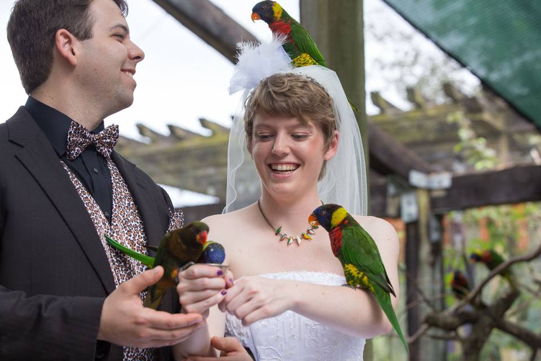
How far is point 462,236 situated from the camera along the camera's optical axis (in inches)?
387

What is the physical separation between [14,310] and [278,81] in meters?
1.10

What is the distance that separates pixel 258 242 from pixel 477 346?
3.67 m

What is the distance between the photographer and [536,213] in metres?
8.39

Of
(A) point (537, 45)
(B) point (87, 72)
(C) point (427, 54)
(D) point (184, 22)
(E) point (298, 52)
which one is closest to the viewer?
(B) point (87, 72)

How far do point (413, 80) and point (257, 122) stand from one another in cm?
580

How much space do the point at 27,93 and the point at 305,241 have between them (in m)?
1.06

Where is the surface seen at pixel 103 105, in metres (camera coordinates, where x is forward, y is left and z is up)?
(2.02, 0.53, 0.24)

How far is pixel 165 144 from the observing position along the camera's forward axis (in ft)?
22.2

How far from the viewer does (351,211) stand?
2471 millimetres

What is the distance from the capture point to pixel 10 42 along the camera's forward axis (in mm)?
2100

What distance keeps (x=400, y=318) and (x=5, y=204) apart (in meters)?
6.10

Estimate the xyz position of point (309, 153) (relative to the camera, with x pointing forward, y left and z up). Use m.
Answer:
(2.07, -0.13, 0.09)

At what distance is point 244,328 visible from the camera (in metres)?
2.19

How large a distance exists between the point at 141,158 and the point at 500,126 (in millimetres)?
4230

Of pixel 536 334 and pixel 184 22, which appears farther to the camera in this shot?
pixel 536 334

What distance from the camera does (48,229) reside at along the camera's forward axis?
1.73 metres

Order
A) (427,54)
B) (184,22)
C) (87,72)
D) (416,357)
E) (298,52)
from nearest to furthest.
(87,72) < (298,52) < (184,22) < (416,357) < (427,54)

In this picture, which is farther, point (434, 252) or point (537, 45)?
point (434, 252)

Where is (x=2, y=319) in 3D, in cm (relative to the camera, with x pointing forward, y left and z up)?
(152, 65, -33)

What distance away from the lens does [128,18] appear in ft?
7.48

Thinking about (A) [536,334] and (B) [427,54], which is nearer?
(A) [536,334]

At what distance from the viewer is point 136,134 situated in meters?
6.60
